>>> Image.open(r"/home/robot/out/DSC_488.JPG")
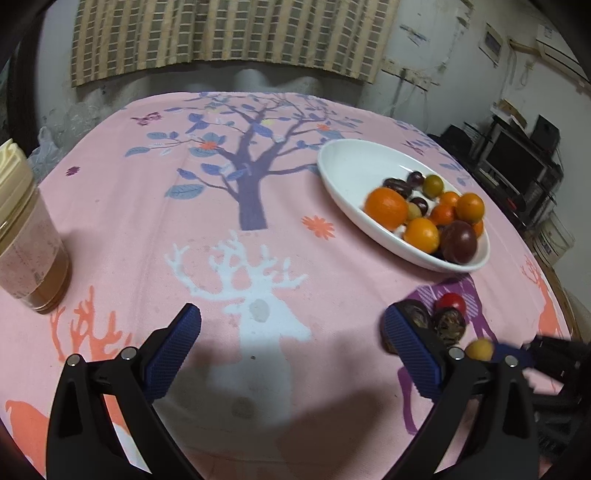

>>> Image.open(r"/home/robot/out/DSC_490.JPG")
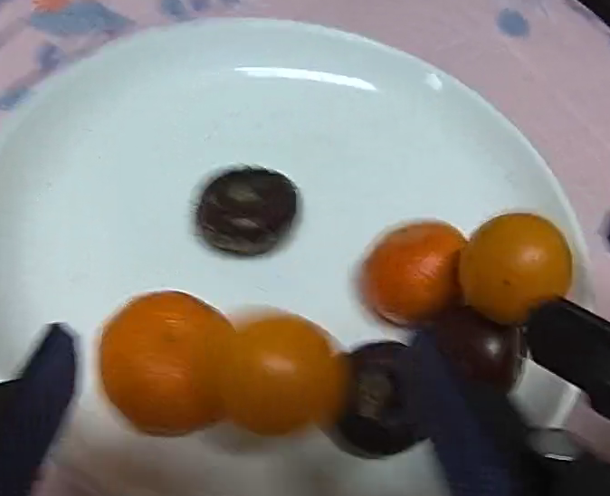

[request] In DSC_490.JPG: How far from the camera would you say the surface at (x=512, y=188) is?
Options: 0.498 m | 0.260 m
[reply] 0.260 m
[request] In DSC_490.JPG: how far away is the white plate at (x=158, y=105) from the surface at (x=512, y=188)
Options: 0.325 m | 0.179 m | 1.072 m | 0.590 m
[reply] 0.179 m
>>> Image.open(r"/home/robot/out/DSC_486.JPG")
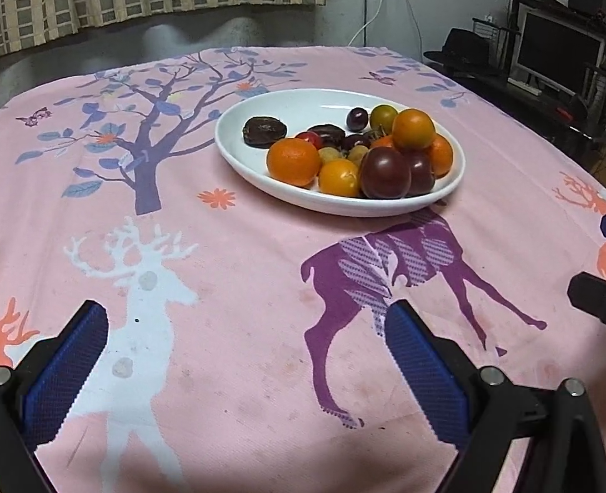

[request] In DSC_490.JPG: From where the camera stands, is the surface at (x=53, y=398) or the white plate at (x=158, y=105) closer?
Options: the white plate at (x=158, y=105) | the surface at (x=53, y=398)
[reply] the surface at (x=53, y=398)
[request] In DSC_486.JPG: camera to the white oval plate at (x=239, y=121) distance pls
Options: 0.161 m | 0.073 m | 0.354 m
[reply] 0.354 m
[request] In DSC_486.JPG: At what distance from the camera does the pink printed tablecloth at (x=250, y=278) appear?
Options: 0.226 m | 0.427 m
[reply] 0.226 m
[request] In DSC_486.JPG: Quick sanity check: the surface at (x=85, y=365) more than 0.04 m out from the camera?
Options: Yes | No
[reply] Yes
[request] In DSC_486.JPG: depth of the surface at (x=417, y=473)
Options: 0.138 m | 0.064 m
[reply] 0.138 m
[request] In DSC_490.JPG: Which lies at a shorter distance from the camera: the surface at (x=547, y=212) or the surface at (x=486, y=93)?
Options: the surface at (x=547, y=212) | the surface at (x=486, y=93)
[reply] the surface at (x=547, y=212)
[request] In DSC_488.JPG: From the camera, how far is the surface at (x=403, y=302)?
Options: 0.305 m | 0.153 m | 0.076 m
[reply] 0.153 m
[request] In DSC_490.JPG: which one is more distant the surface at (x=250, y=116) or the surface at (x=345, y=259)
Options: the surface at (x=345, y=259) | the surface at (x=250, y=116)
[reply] the surface at (x=250, y=116)
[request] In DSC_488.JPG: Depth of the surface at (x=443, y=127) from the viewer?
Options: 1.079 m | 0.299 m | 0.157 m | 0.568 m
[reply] 1.079 m
